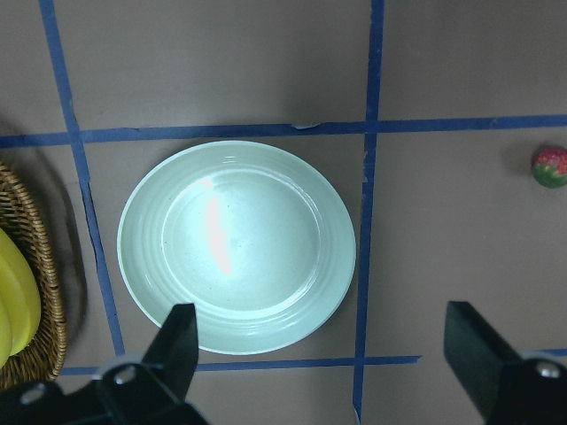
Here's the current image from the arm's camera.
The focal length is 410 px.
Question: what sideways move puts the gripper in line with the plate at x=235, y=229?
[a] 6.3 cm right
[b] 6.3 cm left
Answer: [b] 6.3 cm left

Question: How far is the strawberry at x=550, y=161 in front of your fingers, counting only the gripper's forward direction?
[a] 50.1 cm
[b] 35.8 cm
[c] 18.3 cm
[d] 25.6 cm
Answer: [c] 18.3 cm

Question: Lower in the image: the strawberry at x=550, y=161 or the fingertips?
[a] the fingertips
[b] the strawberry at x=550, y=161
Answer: [a] the fingertips

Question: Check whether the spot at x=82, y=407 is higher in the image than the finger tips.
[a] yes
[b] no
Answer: [b] no

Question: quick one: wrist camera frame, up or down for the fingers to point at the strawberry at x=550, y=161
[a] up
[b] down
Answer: [a] up

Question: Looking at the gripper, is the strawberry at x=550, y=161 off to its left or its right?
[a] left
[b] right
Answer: [b] right

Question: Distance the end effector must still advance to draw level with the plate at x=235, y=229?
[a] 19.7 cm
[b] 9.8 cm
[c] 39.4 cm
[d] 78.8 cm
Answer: [a] 19.7 cm

